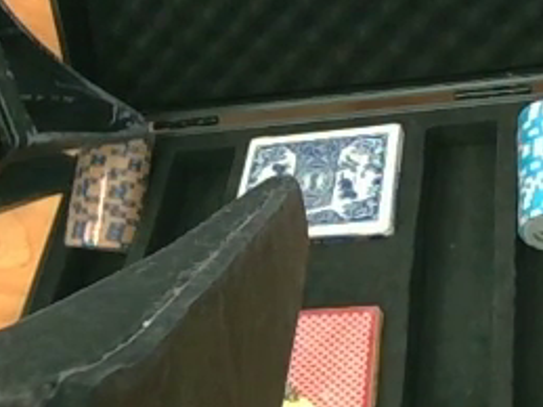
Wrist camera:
What distance separates the point at (x=464, y=59) from the camera?
A: 0.497 m
B: 1.012 m

A

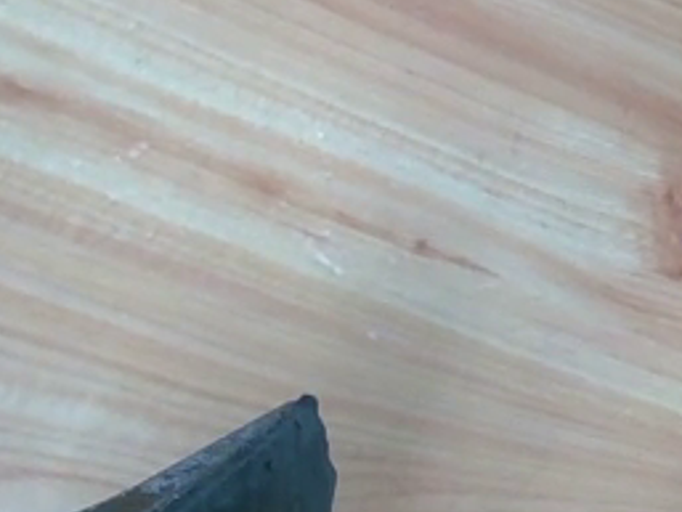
What distance separates the point at (x=94, y=62) from the camera?
A: 0.279 m
B: 0.483 m

A

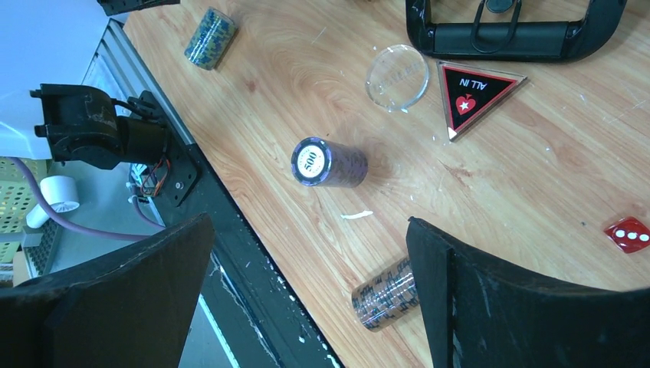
What distance separates the point at (x=605, y=234) from the camera?
A: 0.091 m
B: 0.058 m
C: 0.217 m
D: 0.140 m

C

